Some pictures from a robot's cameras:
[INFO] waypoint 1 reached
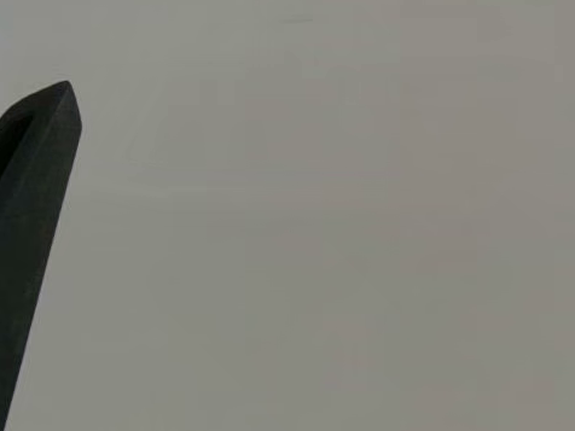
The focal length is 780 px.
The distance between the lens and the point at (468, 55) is 30.4 cm.
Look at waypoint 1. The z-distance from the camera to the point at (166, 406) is 20.1 cm.
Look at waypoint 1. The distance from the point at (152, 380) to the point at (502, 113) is 15.5 cm.
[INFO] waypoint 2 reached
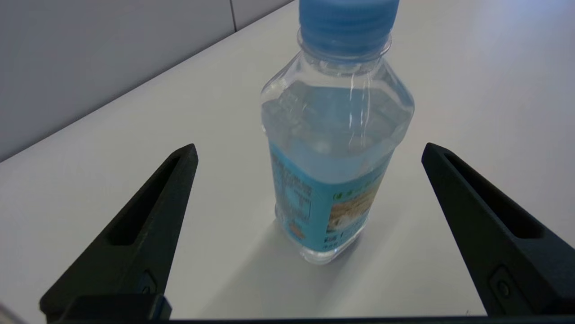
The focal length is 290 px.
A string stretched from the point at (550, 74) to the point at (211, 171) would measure 41.2 cm.
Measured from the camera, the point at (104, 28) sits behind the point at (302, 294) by 9.6 cm.
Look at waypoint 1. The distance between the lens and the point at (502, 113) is 27.8 cm.
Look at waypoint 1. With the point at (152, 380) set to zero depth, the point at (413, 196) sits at 4.4 cm.
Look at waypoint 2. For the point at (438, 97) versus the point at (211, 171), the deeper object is the point at (438, 97).
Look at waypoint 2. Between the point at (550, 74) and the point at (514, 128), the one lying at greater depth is the point at (550, 74).
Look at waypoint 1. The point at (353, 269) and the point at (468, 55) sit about 12.1 cm from each other.
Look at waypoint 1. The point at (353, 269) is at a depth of 23.0 cm.
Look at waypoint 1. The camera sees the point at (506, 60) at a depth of 30.1 cm.
